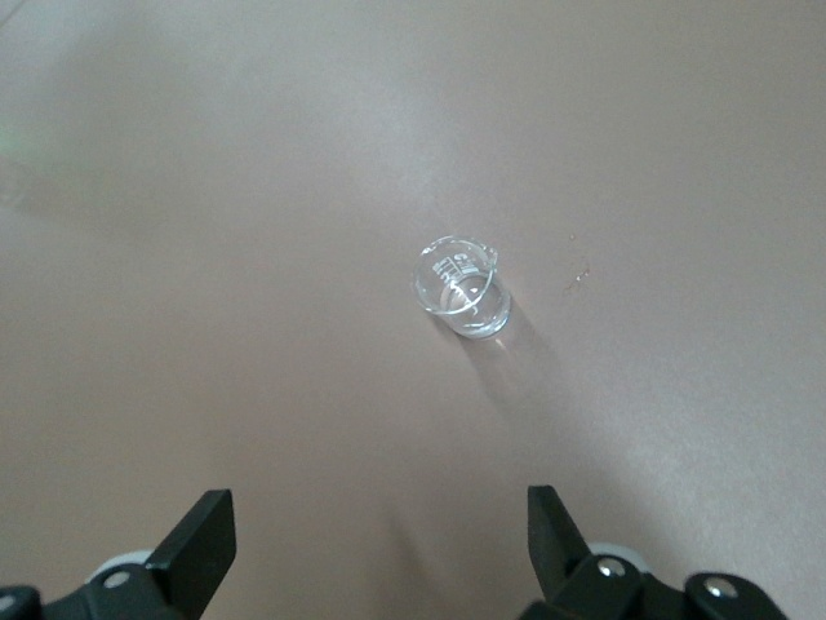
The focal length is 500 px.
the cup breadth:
2 inches.
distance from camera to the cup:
13 inches.
